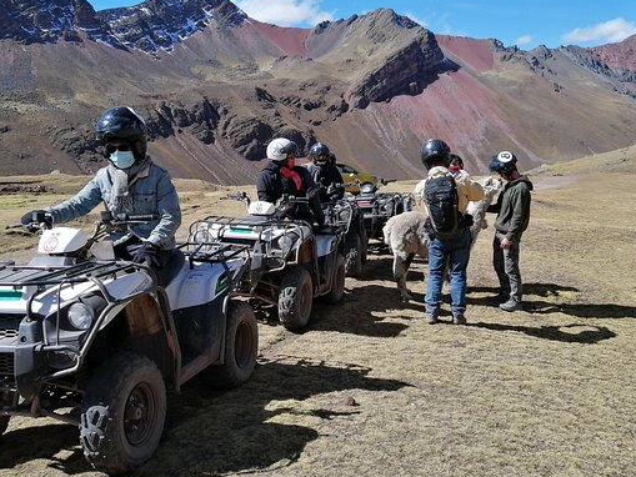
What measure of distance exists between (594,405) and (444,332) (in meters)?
2.54

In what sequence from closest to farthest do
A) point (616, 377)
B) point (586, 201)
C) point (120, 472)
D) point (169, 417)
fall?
1. point (120, 472)
2. point (169, 417)
3. point (616, 377)
4. point (586, 201)

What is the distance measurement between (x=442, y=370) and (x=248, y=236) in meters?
2.94

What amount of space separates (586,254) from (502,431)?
1112 centimetres

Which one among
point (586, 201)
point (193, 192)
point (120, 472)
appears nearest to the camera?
point (120, 472)

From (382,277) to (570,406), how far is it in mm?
6482

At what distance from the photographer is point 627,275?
41.7 feet

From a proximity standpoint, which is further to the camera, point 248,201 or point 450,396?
point 248,201

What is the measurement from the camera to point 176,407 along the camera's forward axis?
5530 millimetres

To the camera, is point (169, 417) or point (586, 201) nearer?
point (169, 417)

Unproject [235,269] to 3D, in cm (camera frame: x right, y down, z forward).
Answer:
(-79, 29, 625)

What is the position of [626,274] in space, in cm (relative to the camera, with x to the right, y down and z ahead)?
(612, 71, 1285)

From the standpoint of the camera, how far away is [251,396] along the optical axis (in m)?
5.79

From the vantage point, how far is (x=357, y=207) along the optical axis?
39.8 ft

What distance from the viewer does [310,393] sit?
19.2ft

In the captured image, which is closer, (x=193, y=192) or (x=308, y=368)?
(x=308, y=368)

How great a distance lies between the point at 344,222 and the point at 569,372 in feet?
17.5

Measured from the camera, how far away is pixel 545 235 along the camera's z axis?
1675 centimetres

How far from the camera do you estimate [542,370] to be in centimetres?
670

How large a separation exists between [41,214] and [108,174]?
0.65 m

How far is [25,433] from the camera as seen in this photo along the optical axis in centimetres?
505

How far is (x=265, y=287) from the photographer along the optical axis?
329 inches

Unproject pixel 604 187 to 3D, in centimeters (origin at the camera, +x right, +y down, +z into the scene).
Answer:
(1596, -282, 3611)
